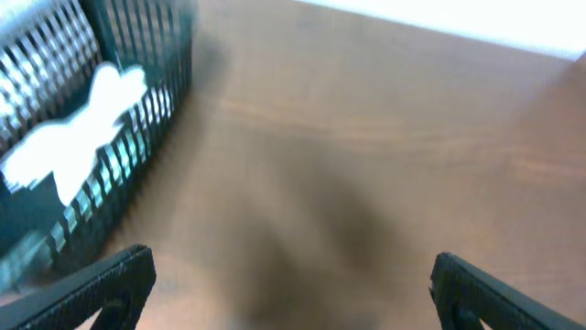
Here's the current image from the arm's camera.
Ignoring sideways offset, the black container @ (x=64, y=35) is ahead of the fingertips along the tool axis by 24.0 cm.
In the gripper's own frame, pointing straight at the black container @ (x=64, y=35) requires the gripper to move up.
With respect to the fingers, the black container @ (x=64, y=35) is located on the left.
